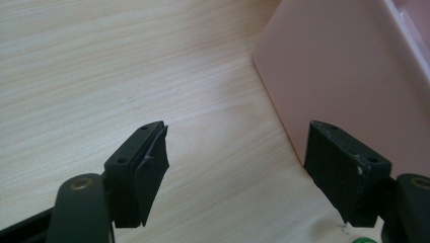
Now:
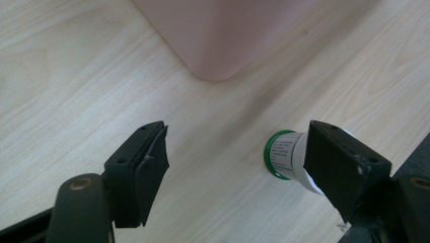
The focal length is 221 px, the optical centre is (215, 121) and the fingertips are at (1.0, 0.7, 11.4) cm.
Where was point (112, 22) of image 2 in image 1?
[254, 117]
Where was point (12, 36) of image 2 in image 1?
[186, 114]
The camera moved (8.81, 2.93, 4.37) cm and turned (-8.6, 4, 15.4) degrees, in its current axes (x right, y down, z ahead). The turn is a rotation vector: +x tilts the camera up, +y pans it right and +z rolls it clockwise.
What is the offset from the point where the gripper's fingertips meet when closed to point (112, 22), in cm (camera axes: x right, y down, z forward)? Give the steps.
In image 1: (254, 117)
Lens distortion: small
Corrected for the turn = (254, 117) rotated by (8.6, -4, -15.4) degrees = (232, 76)
Disparity in x = 232 − 112 = 120 px
Pixels from centre = 232 − 215 = 17 px
Depth = (focal length × move right − pixels from centre × move ahead) / disparity = (221 × 8.81 − 17 × 4.37) / 120 = (1947.01 − 74.29) / 120 = 1872.72 / 120 = 15.6 cm
Right of the camera = (x − centre x) × depth / focal length = (112 − 215) × 15.6 / 221 = -7.3 cm
Down from the camera = (y − centre y) × depth / focal length = (22 − 121) × 15.6 / 221 = -7.0 cm
Offset = (right, down, depth) − fingertips = (-7.3, -7.0, 15.6) − (1.0, 0.7, 11.4) = (-8.3, -7.7, 4.2) cm
Would the fingertips close on that exact spot? no
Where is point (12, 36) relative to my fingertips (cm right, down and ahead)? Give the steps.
In image 1: (186, 114)
Lens distortion: small
Corrected for the turn = (186, 114) rotated by (8.6, -4, -15.4) degrees = (164, 91)
Disparity in x = 164 − 12 = 152 px
Pixels from centre = 164 − 215 = -51 px
Depth = (focal length × move right − pixels from centre × move ahead) / disparity = (221 × 8.81 − (-51) × 4.37) / 152 = (1947.01 − (-222.87)) / 152 = 2169.88 / 152 = 14.3 cm
Right of the camera = (x − centre x) × depth / focal length = (12 − 215) × 14.3 / 221 = -13.1 cm
Down from the camera = (y − centre y) × depth / focal length = (36 − 121) × 14.3 / 221 = -5.5 cm
Offset = (right, down, depth) − fingertips = (-13.1, -5.5, 14.3) − (1.0, 0.7, 11.4) = (-14.1, -6.2, 2.9) cm
Would the fingertips close on that exact spot? no
